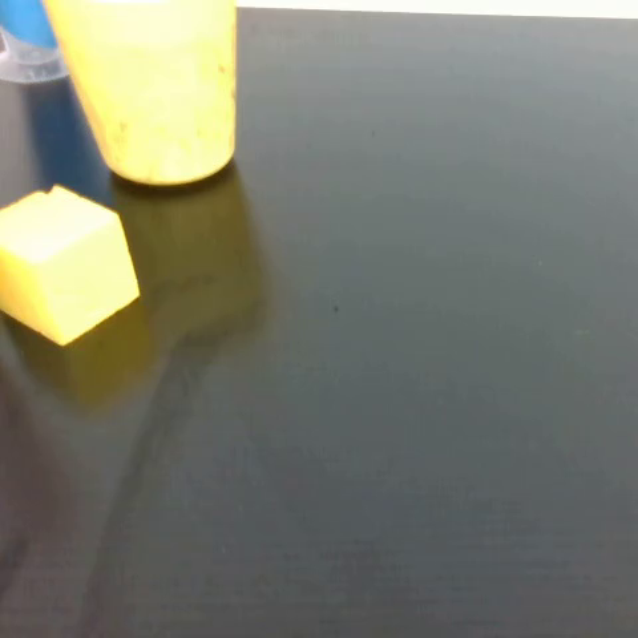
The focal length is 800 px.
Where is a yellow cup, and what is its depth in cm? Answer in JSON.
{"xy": [153, 85], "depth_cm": 34.3}
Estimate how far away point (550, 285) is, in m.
0.33
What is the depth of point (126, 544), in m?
0.23
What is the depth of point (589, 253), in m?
0.35
